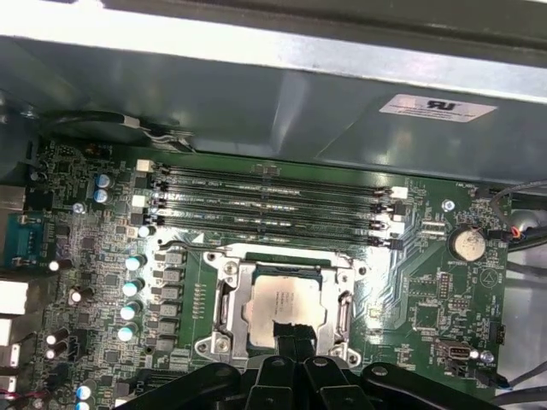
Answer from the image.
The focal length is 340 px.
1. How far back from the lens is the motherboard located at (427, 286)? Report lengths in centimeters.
21.7 cm
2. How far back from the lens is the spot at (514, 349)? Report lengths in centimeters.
23.3 cm
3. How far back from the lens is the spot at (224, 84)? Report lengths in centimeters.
11.0 cm
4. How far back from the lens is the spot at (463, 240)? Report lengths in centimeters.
21.3 cm
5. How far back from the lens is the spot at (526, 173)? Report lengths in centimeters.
18.3 cm
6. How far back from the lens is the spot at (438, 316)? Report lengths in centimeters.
21.7 cm
